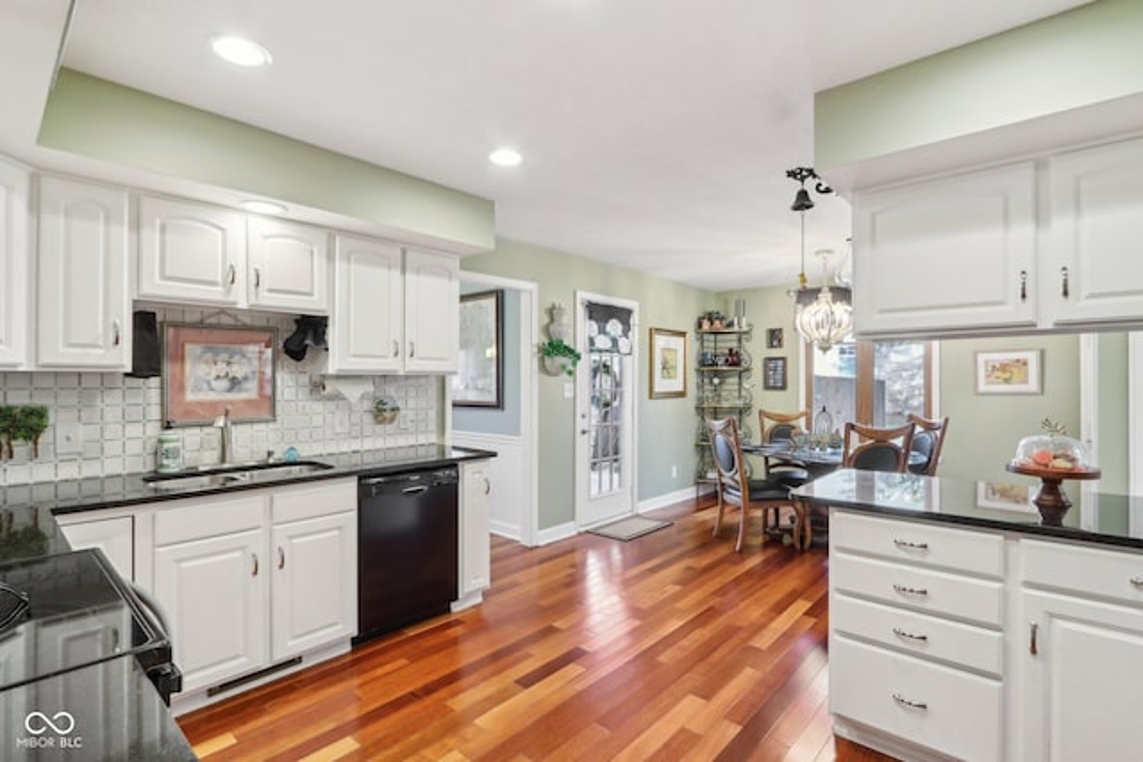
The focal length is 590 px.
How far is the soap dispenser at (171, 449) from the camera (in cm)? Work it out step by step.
Opposite edges: (169, 421), (169, 472)
Actual span ≈ 22.4 cm
Span in the image = 472 - 421 = 51 px
Depth = focal length · actual span / span in the image = 590 · 22.4 / 51 = 259.1 cm
